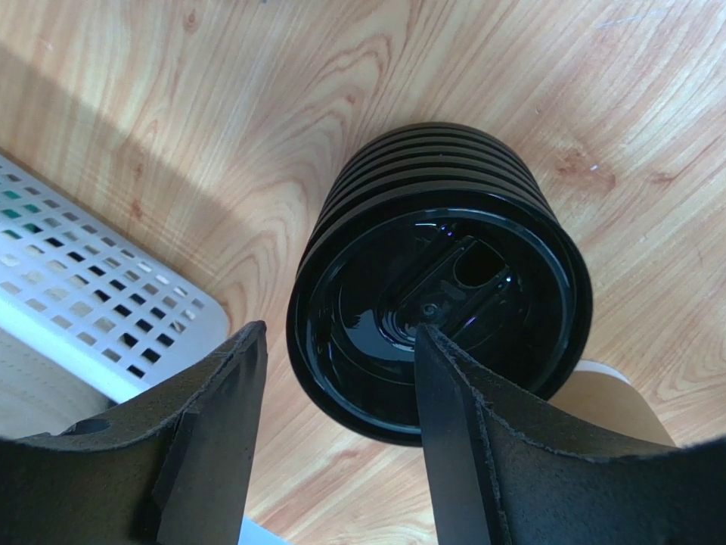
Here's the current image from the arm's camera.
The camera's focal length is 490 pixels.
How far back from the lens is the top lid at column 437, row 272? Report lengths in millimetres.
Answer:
149mm
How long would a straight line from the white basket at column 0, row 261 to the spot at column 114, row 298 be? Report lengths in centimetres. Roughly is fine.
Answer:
4cm
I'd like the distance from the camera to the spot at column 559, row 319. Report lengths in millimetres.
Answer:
148mm
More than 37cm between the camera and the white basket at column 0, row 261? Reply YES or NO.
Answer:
NO
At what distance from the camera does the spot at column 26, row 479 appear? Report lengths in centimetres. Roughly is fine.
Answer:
4cm
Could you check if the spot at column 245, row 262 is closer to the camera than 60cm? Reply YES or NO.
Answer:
YES
